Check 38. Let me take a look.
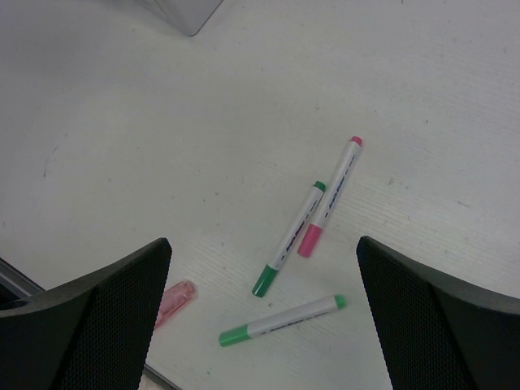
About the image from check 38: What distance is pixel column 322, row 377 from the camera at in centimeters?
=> 28.0 cm
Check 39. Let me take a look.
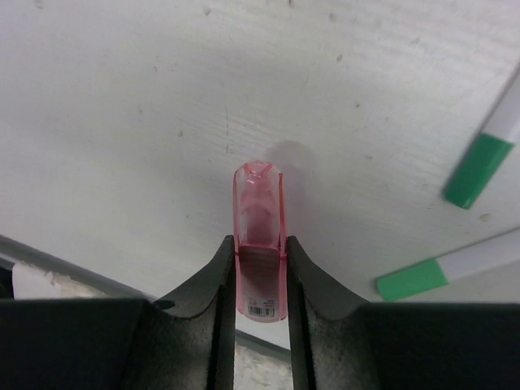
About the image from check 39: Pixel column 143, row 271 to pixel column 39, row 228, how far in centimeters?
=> 7.5 cm
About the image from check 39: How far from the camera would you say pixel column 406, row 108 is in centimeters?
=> 13.2 cm
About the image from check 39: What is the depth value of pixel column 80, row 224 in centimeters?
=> 19.2 cm
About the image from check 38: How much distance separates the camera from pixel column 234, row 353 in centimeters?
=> 30.1 cm
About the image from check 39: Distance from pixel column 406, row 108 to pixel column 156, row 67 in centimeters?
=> 11.4 cm
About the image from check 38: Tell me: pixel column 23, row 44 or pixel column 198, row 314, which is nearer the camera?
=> Pixel column 198, row 314
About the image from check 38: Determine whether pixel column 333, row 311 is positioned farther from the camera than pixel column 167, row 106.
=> No
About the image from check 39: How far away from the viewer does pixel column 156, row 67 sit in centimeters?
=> 14.9 cm
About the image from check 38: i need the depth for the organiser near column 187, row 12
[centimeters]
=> 34.0 cm
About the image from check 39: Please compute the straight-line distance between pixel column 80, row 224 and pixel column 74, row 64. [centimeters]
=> 9.1 cm
